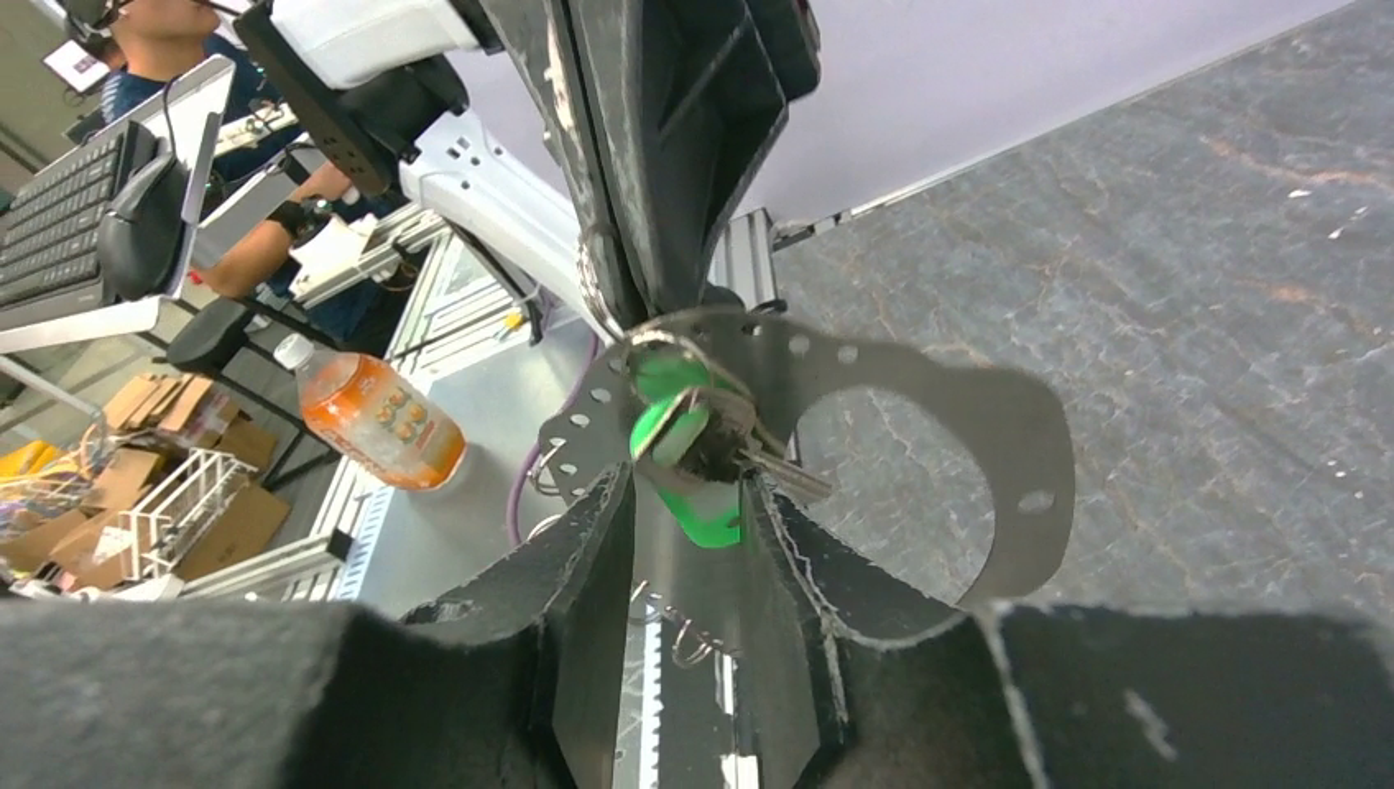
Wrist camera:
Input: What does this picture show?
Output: A close-up view past dark gripper jaws shows a flat grey metal plate with holes and some green-and-metal items on a ring, with another robot arm and a cluttered workspace behind.
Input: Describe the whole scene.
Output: Dark gripper jaws fill the bottom of the view, with a grey metal plate, a ring and bright green pieces just beyond them, and a black and white robot arm reaching in from above. On the left are a drink bottle, a keyboard and mouse on a white tray, a seated person, and cardboard boxes on the floor. On the right is a grey marbled surface beside a pale wall.
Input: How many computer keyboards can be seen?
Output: One
Input: Let's figure out how wide the orange bottle near <380, 419> is.
Output: 0.092 m
